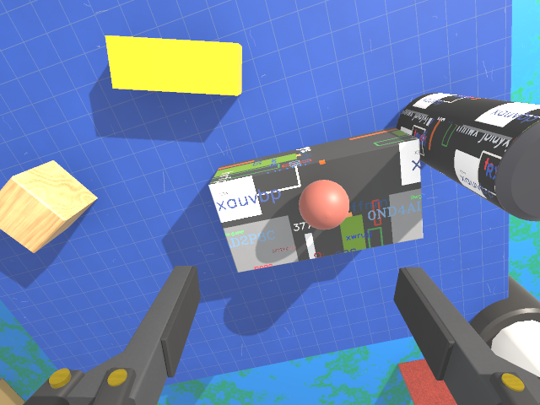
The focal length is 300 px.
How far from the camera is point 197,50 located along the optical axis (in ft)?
0.694

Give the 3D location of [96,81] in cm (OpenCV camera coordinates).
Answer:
(-14.3, -10.0, 24.7)

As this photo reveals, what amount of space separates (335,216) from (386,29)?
0.500 feet

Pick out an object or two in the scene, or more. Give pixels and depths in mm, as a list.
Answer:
- block (175, 65): 216 mm
- box (280, 181): 225 mm
- can (481, 147): 151 mm
- cube (41, 204): 238 mm
- ball (324, 204): 195 mm

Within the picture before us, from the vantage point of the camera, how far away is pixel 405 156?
216mm

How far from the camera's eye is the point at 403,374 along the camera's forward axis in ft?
4.719

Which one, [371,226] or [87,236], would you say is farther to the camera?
[87,236]

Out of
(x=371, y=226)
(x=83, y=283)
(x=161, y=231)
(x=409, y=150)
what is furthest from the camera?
(x=83, y=283)

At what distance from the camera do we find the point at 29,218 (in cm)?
24.3

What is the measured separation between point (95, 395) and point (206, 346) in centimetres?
31.7

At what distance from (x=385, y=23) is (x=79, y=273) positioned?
0.376m

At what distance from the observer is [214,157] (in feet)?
0.890

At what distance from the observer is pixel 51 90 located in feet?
0.822

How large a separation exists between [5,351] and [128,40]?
198.0cm

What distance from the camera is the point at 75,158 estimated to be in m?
0.273

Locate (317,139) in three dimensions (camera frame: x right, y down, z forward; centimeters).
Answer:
(4.2, -5.5, 26.3)

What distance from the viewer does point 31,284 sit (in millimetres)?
331

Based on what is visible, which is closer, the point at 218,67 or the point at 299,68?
the point at 218,67
